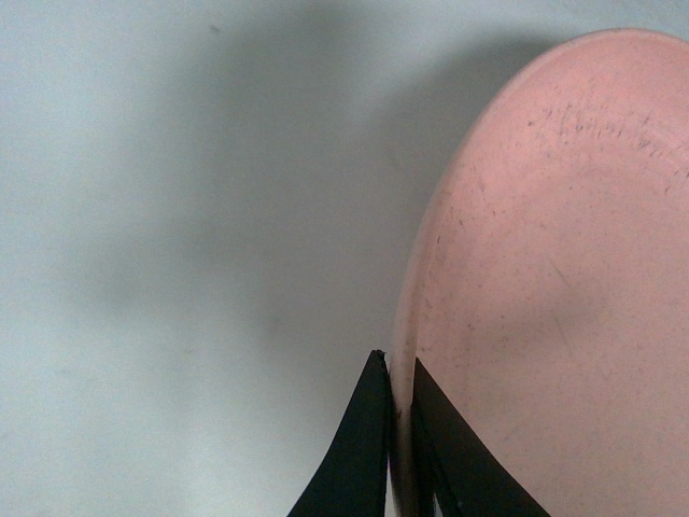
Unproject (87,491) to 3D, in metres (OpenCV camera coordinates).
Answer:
(-0.080, 0.071, 0.133)

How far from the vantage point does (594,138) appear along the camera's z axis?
6.04 inches

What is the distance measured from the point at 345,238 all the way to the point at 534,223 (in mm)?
63

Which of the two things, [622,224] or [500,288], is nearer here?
[500,288]

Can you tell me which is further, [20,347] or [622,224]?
[622,224]

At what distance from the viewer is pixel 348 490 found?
0.062m

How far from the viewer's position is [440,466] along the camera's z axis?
6.7 centimetres

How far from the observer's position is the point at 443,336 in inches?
4.77

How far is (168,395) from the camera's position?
0.458 ft

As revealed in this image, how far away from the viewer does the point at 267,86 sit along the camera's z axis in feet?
0.509

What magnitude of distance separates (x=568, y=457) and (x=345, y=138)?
13.0cm

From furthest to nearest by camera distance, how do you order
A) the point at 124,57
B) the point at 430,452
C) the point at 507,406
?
the point at 124,57, the point at 507,406, the point at 430,452

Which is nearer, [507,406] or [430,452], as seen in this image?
[430,452]

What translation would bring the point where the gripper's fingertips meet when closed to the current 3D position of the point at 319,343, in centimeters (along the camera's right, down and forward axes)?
(-1.7, 0.5, 4.6)

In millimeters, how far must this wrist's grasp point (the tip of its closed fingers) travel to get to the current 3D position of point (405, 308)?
17

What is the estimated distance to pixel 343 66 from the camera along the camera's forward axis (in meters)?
0.160

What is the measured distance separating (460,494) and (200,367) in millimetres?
103

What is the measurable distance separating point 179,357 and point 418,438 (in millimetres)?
94

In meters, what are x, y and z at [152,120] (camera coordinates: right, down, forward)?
(-0.067, -0.050, 0.148)

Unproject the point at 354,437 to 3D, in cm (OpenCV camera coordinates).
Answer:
(0.2, 2.9, 7.2)

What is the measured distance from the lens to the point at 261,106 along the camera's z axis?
15.4cm

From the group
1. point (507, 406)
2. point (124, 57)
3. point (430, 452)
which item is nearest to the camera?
point (430, 452)

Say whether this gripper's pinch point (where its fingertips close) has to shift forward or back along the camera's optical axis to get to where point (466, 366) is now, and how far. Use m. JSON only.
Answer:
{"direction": "forward", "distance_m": 0.022}

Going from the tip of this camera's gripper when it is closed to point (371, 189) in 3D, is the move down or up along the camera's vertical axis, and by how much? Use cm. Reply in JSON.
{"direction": "up", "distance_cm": 4.9}

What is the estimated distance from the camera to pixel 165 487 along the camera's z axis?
0.450ft

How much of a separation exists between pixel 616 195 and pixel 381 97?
95 millimetres

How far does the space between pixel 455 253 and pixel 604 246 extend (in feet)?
0.217
